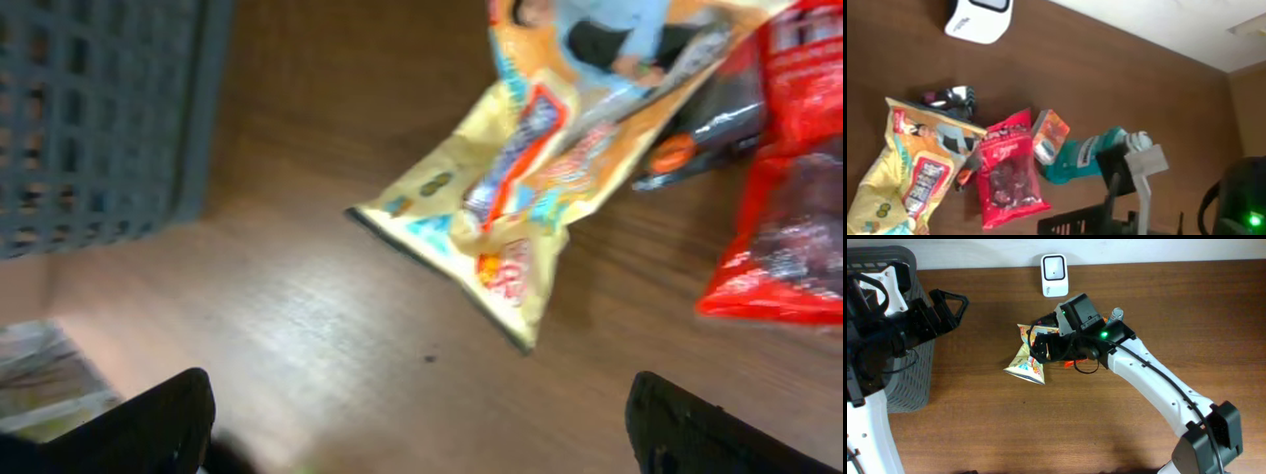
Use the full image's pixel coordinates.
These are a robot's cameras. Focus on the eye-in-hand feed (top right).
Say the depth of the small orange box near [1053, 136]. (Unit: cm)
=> About 64.6 centimetres
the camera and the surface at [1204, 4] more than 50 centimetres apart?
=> Yep
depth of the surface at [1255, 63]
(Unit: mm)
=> About 1115 millimetres
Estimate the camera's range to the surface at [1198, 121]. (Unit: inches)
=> About 39.0 inches
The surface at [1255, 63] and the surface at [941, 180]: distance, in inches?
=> About 37.5 inches
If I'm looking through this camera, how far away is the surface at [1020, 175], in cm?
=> About 56.8 centimetres
